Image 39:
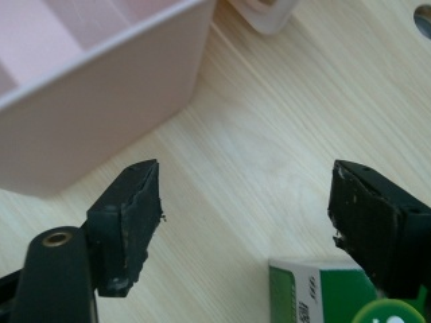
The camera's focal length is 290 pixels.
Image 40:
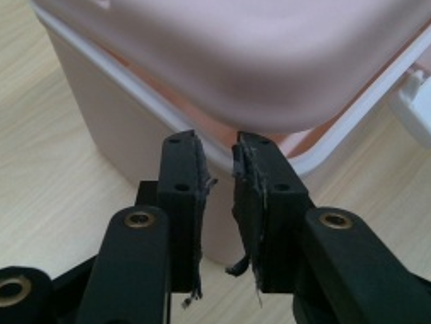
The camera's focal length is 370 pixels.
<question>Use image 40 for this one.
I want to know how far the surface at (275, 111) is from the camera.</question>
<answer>That's 3.8 in.</answer>
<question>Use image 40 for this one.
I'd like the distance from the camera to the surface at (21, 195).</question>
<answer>Roughly 9.7 in from the viewpoint.</answer>
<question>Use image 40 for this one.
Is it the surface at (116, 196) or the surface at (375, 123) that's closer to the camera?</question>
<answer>It's the surface at (116, 196).</answer>
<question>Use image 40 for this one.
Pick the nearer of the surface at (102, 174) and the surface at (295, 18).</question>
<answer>The surface at (295, 18) sits closer.</answer>
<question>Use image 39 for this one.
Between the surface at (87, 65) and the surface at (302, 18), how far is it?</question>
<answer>Around 10.0 in.</answer>
